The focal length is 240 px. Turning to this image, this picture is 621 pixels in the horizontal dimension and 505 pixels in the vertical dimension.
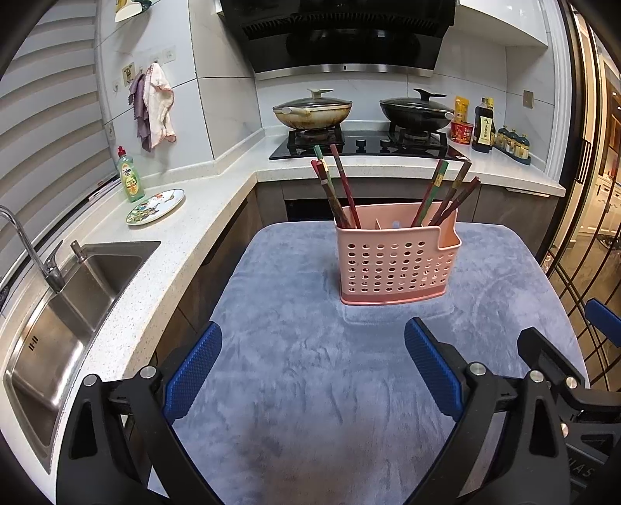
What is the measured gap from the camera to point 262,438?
0.733 ft

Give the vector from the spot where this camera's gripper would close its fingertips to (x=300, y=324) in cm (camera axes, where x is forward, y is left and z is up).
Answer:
(23.0, 1.7, -7.7)

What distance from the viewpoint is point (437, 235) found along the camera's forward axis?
281 mm

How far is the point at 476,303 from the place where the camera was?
13.06 inches

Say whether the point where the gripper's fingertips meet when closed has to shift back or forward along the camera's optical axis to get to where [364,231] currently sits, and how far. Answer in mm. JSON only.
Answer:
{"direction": "forward", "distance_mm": 156}

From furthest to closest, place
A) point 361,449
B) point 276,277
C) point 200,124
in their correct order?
point 200,124 → point 276,277 → point 361,449

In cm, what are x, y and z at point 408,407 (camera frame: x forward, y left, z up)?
(23.4, -12.1, -19.3)

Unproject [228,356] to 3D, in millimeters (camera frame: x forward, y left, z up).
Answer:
(323, 126, -157)

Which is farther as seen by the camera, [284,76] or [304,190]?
[284,76]

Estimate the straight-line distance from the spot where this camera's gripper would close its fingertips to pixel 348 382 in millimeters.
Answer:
205

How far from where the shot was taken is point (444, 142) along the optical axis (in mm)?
797

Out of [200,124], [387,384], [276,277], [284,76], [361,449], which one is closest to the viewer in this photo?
[361,449]

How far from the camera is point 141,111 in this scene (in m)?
0.545

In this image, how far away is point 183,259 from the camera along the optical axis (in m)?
0.404

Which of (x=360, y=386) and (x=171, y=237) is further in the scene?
(x=171, y=237)

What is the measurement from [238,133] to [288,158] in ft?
1.006

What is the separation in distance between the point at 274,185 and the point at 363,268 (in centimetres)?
54.5

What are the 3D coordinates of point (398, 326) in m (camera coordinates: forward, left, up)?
(0.332, -0.131, -0.112)

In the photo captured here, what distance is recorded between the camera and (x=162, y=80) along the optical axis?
51.0cm

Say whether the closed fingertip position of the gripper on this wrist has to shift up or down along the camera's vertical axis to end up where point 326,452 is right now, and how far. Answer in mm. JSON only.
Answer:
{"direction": "down", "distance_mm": 198}

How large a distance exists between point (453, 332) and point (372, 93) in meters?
1.168

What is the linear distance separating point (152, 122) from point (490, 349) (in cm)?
102.4

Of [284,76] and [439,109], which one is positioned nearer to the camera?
[439,109]

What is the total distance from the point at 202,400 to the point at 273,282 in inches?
9.69

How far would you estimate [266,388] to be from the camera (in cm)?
28.1

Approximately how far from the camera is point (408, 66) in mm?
817

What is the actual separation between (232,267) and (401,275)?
44.0cm
